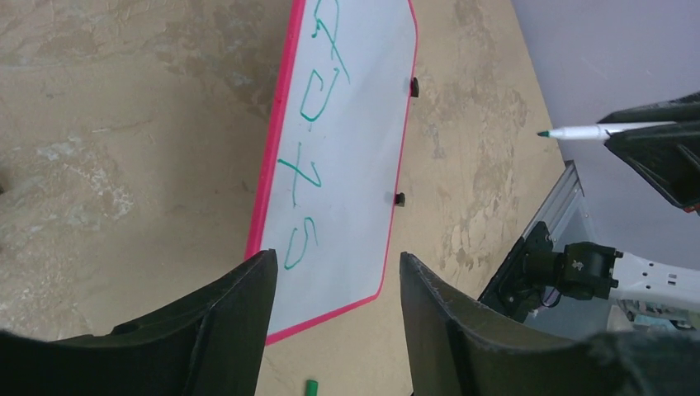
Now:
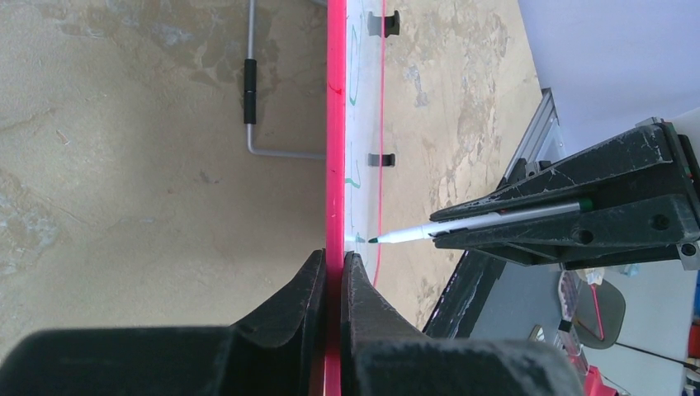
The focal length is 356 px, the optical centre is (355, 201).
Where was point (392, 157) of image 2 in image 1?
[401, 196]
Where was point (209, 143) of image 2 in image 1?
[252, 160]
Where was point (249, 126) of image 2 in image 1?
hidden
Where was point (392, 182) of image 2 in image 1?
[405, 221]
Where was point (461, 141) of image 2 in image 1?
[476, 195]
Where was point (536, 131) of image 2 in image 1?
[558, 198]
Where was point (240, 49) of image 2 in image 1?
hidden
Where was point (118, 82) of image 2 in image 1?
[195, 107]
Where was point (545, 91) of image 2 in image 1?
[568, 163]
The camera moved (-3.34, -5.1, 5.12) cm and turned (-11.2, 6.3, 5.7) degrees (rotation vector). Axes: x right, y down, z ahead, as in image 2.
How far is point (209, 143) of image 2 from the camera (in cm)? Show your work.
Match in image 1: (252, 160)
Lens distortion: small
Without the rotation = (252, 160) rotated by (11.2, -6.3, -5.7) degrees = (195, 97)
Shift in y = 97 − 143 = -46 px
Pixels from centre = 97 − 201 = -104 px
Depth = (focal length × move down − pixels from centre × move ahead) ÷ shift = (356 × (-5.1) − (-104) × 5.12) ÷ (-46) = (-1815.6 − (-532.48)) ÷ (-46) = -1283.12 ÷ (-46) = 27.9 cm
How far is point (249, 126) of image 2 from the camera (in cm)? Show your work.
Match in image 1: hidden, so can't triangulate
Depth by eye ≈ 30.8 cm
